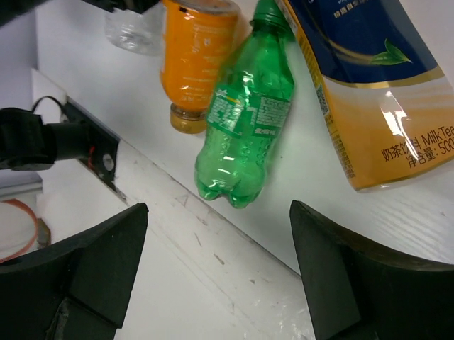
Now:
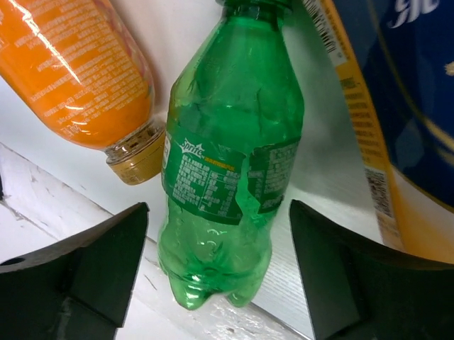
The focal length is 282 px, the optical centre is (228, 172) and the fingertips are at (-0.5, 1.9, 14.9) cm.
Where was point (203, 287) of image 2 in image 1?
[216, 189]
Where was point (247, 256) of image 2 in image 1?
[248, 167]
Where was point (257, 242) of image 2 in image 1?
[255, 159]
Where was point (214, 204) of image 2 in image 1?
[227, 122]
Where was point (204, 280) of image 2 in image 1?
[217, 184]
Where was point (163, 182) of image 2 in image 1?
[205, 119]
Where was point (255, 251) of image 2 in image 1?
[251, 165]
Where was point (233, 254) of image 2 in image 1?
[239, 163]
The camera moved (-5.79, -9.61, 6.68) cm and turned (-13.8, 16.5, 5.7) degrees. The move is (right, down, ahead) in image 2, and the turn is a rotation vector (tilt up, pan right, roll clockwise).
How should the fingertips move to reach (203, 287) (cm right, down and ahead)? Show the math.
Match in image 1: (216, 189)
Lens distortion: small
With the camera's turn undone = (216, 189) rotated by (13.8, -16.5, -5.7) degrees = (129, 125)
Disparity in y = 125 - 287 = -162 px
Pixels from centre = 125 - 172 = -47 px
Depth = (focal length * move down - pixels from centre * move ahead) / disparity = (282 * (-9.61) - (-47) * 6.68) / (-162) = (-2710.02 - (-313.96)) / (-162) = -2396.06 / (-162) = 14.8 cm
Right of the camera = (x - centre x) * depth / focal length = (203 - 228) * 14.8 / 282 = -1.3 cm
Down from the camera = (y - centre y) * depth / focal length = (287 - 172) * 14.8 / 282 = 6.0 cm
Offset = (right, down, depth) - fingertips = (-1.3, 6.0, 14.8) - (-0.5, 1.9, 14.9) = (-0.8, 4.1, -0.1) cm
Is that point where the fingertips would close? no
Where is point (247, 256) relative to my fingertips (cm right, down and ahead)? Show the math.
Match in image 1: (248, 167)
Lens distortion: small
With the camera's turn undone = (248, 167) rotated by (13.8, -16.5, -5.7) degrees = (161, 98)
Disparity in y = 98 - 256 = -158 px
Pixels from centre = 98 - 172 = -74 px
Depth = (focal length * move down - pixels from centre * move ahead) / disparity = (282 * (-9.61) - (-74) * 6.68) / (-158) = (-2710.02 - (-494.32)) / (-158) = -2215.7 / (-158) = 14.0 cm
Right of the camera = (x - centre x) * depth / focal length = (247 - 228) * 14.0 / 282 = 0.9 cm
Down from the camera = (y - centre y) * depth / focal length = (256 - 172) * 14.0 / 282 = 4.2 cm
Offset = (right, down, depth) - fingertips = (0.9, 4.2, 14.0) - (-0.5, 1.9, 14.9) = (1.4, 2.3, -0.9) cm
Is that point where the fingertips would close? yes
